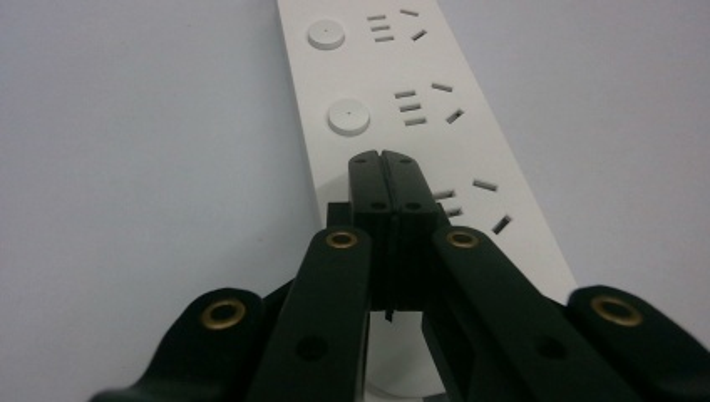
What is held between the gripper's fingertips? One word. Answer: Nothing
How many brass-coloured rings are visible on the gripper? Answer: Four rings
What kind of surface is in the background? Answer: A plain, pale, smooth surface
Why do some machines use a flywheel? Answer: A flywheel stores rotational energy and helps keep the machine's speed steady.
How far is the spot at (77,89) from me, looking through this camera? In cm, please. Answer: I'd say 17.0 cm.
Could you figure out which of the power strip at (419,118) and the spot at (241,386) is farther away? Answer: I'd go with the power strip at (419,118).
